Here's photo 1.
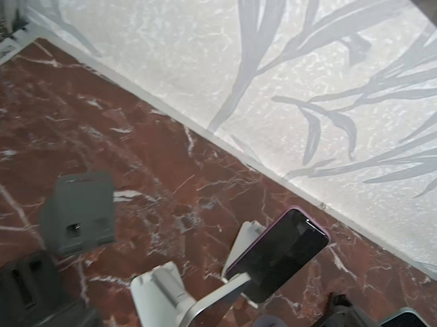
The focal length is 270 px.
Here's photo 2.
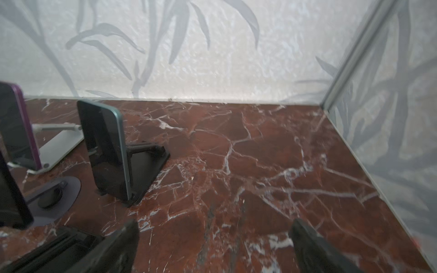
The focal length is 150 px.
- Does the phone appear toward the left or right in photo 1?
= right
